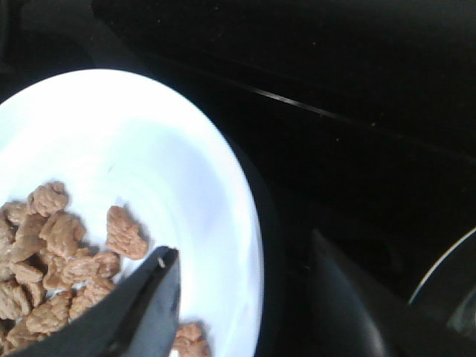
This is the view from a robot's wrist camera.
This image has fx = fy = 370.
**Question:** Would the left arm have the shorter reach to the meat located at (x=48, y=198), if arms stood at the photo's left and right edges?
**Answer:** Yes.

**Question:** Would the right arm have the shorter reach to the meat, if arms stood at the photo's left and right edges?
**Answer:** No.

